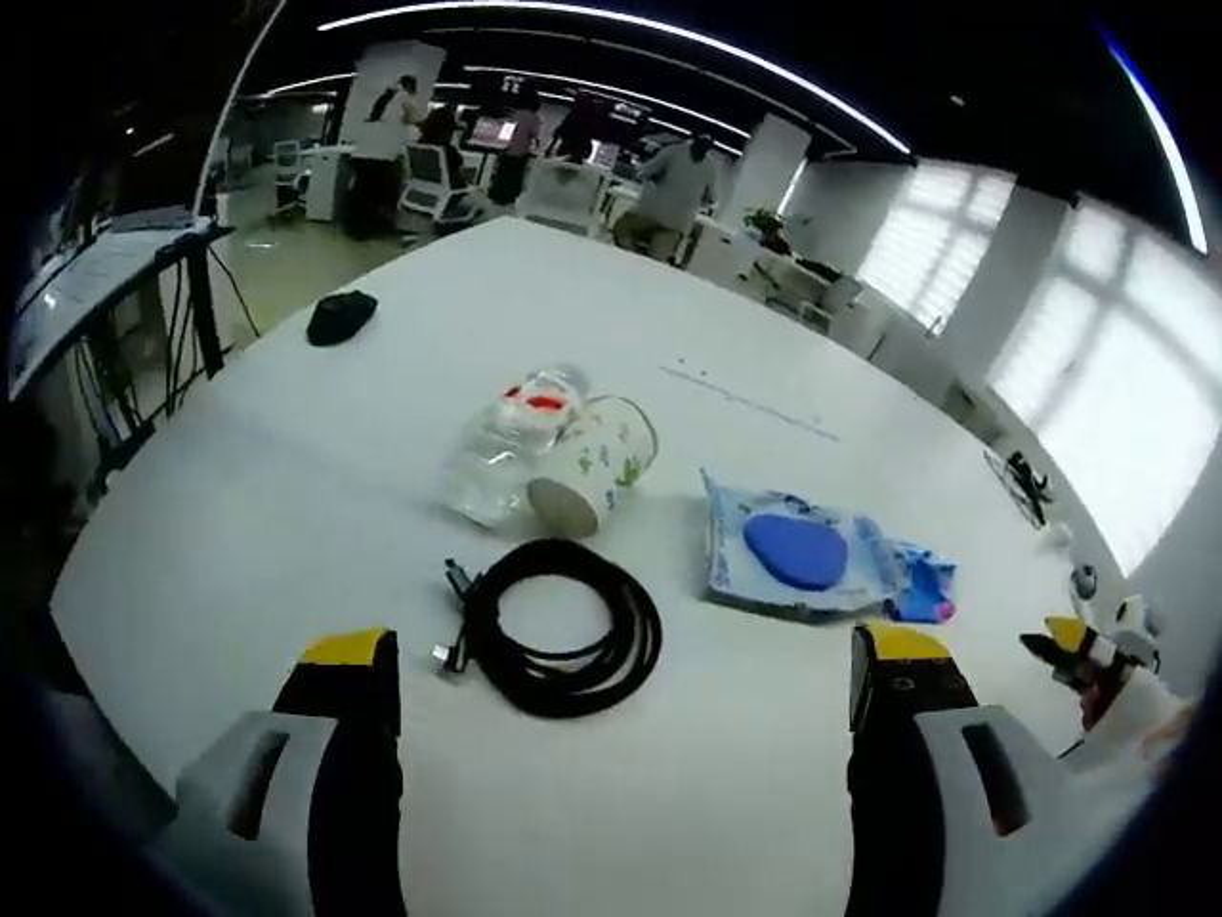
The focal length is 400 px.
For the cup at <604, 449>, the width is 5.1 centimetres.
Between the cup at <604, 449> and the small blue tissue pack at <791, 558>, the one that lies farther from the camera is the small blue tissue pack.
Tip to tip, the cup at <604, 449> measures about 9.9 centimetres.
